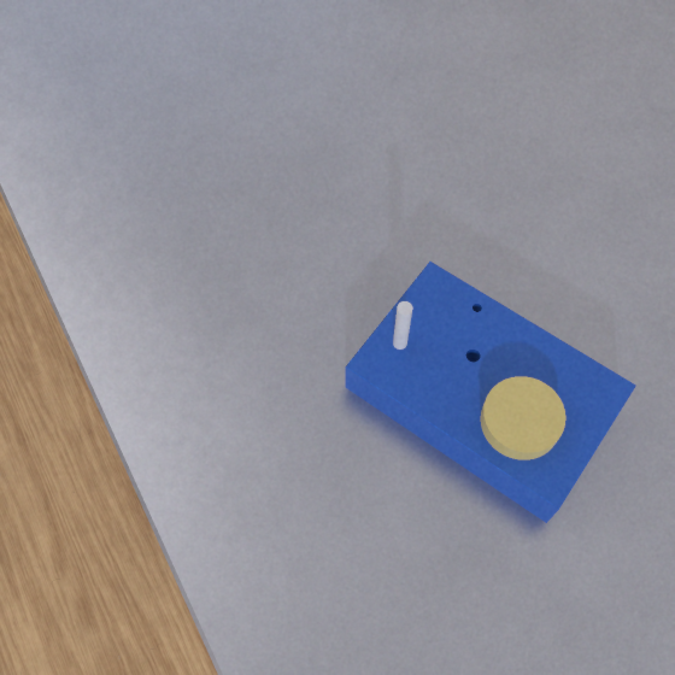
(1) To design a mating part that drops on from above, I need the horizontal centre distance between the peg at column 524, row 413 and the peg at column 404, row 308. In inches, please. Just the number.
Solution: 2.6
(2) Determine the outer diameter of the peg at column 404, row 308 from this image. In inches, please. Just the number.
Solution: 0.3
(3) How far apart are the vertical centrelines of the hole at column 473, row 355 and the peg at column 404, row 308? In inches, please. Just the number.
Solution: 1.4
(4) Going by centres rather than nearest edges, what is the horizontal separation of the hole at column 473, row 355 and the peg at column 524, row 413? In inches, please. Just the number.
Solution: 1.5
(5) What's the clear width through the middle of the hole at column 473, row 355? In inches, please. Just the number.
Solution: 0.3
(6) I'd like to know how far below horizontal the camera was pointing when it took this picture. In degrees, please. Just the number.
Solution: 64
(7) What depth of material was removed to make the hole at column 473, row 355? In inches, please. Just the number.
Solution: 0.4
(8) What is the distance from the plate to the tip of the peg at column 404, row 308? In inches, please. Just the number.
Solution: 1.4
